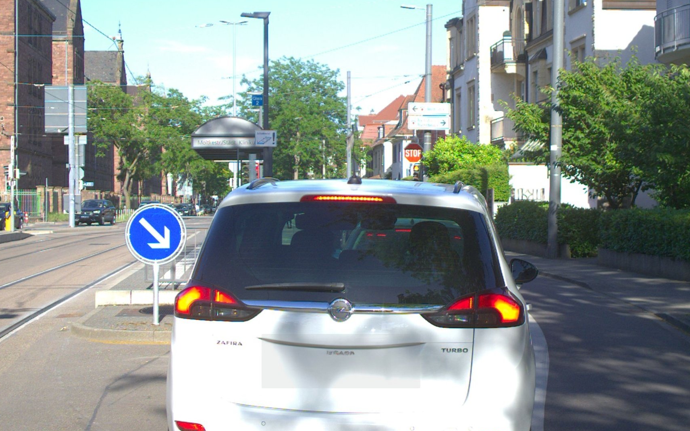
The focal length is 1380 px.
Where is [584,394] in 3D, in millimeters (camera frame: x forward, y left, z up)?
(11326, -1961, -1458)

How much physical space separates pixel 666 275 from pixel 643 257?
5.69 ft

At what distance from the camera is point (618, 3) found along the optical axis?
163 feet

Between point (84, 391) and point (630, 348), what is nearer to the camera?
point (84, 391)

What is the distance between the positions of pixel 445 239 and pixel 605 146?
29.0 m

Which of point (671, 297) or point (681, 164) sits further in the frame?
point (681, 164)

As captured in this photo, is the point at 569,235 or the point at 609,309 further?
the point at 569,235

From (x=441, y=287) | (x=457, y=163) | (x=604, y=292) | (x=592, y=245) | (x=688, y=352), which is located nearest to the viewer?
(x=441, y=287)

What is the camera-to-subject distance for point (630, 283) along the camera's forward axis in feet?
82.3

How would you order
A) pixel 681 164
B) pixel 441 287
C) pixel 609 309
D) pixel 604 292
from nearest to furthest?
pixel 441 287
pixel 609 309
pixel 604 292
pixel 681 164

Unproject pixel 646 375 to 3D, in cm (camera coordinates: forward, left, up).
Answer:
(1262, -275, -145)

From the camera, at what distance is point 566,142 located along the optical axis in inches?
1368

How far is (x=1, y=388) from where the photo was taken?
1116cm

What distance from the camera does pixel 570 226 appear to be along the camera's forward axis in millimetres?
34636

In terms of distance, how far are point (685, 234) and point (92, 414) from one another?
17.8m

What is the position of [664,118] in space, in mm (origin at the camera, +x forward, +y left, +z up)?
(29905, -6893, 2082)

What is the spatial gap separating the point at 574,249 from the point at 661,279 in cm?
893

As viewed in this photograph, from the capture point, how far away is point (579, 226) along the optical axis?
3421 centimetres

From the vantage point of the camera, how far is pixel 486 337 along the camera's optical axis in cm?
624

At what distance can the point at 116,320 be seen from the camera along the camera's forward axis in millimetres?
15350

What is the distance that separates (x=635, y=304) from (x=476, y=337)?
15.5 m

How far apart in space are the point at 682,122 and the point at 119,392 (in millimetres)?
20654

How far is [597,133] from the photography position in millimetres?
34771
